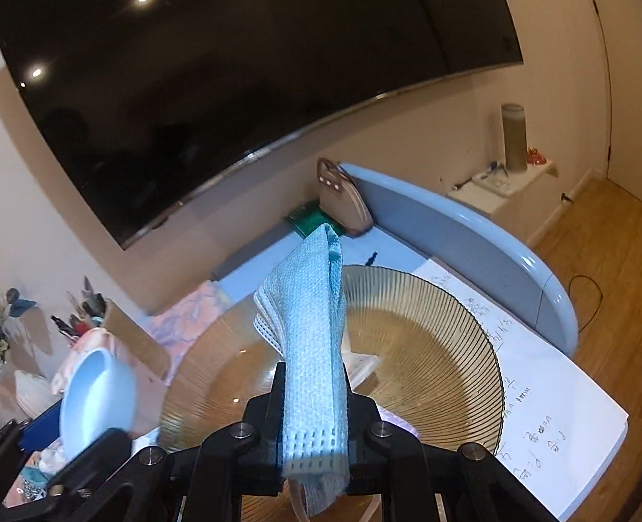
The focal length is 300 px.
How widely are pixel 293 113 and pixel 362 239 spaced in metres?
0.217

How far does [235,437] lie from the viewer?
0.222 ft

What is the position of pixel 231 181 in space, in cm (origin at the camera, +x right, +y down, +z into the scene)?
(-15.4, -14.2, 49.0)

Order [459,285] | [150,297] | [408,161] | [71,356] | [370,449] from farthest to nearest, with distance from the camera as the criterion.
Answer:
1. [408,161]
2. [150,297]
3. [459,285]
4. [71,356]
5. [370,449]

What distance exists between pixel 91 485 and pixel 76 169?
36.1 centimetres

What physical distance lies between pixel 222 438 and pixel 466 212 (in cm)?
31.8

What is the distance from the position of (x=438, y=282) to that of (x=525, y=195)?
0.720m

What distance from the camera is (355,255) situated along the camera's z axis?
17.30 inches

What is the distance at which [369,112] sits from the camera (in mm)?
562

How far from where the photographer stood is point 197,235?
0.500 meters

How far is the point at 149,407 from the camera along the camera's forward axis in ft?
0.801

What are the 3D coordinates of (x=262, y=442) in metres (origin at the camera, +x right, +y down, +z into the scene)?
(-0.016, 0.049, 0.069)

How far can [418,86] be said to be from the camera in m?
0.456

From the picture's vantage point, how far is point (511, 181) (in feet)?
2.544

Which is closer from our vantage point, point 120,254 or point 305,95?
point 305,95

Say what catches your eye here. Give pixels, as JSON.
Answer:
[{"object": "counter", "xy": [583, 412]}, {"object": "ribbed amber glass plate", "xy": [463, 340]}, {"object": "folded blue face mask", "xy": [310, 340]}]

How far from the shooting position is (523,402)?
20.0 centimetres

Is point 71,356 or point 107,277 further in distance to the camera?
point 107,277
